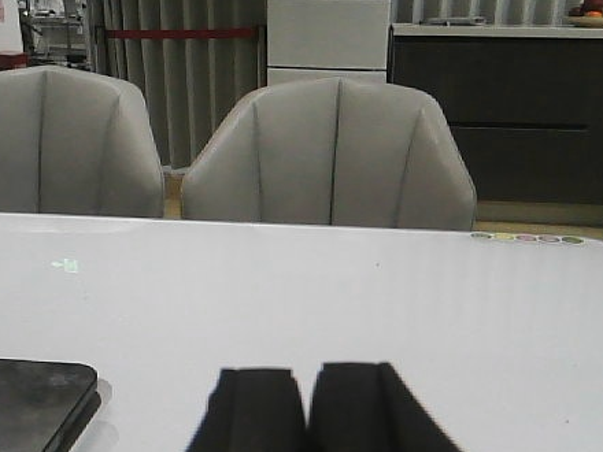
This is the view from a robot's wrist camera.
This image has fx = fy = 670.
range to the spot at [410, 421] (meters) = 0.103
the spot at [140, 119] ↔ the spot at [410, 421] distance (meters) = 1.125
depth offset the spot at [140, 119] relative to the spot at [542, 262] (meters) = 0.391
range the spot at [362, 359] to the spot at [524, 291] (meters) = 0.232
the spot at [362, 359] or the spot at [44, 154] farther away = spot at [44, 154]
